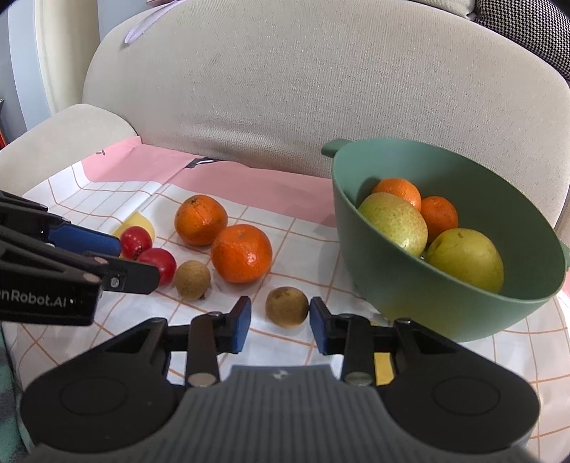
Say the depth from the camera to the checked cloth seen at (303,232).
It's about 24.2 centimetres away.

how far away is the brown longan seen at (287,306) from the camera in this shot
The depth is 15.0 centimetres.

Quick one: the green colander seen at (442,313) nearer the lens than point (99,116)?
yes

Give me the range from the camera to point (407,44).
24.5 centimetres from the camera.

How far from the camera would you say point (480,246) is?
Roughly 15.0 centimetres.

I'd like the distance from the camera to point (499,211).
It's 19.9 centimetres away.

